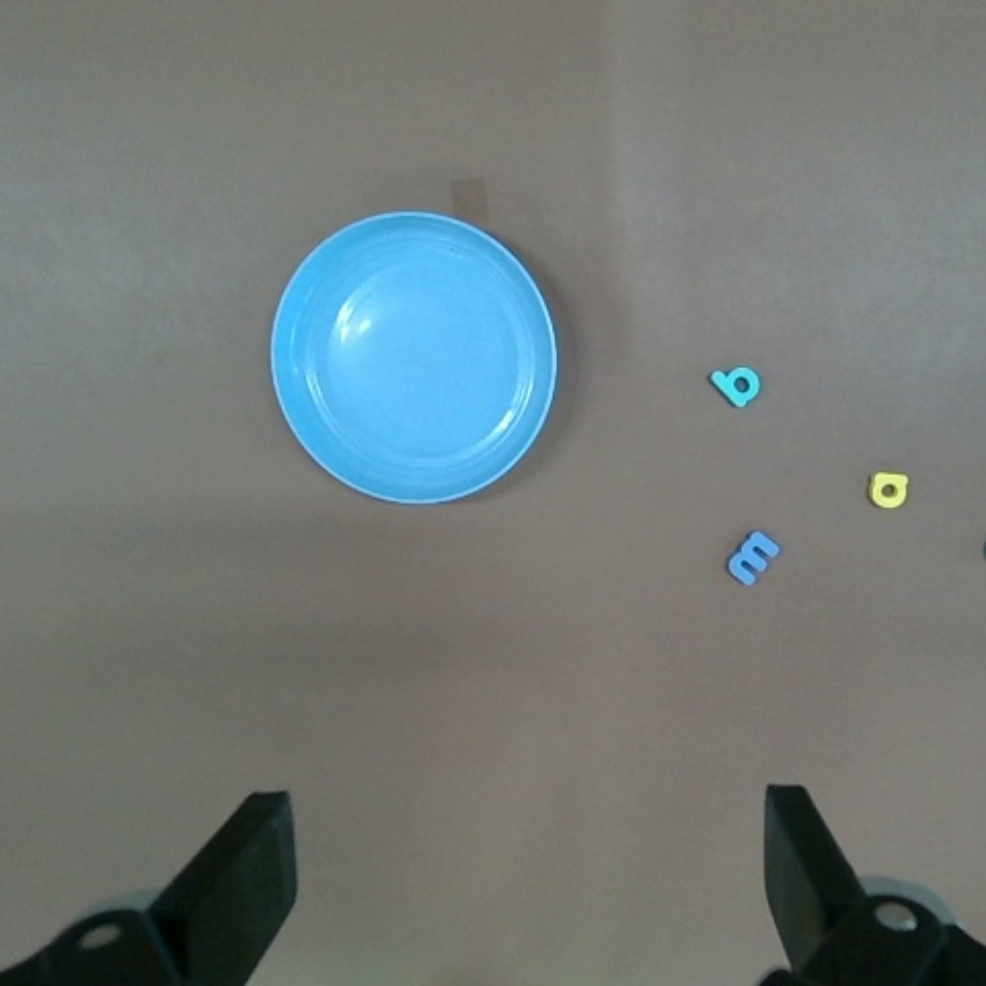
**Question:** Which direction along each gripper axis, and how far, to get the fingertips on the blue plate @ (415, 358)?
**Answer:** 110 millimeters to the left, 129 millimeters up and 414 millimeters forward from the fingertips.

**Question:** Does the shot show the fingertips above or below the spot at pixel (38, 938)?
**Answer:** In the shot, the fingertips are above the spot at pixel (38, 938).

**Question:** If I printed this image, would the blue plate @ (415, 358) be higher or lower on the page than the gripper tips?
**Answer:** The blue plate @ (415, 358) is higher in the image.

